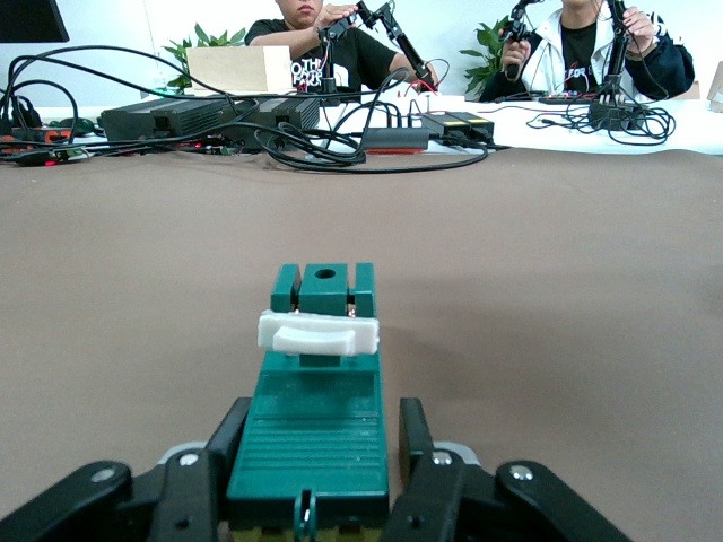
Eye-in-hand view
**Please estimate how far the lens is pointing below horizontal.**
around 27 deg

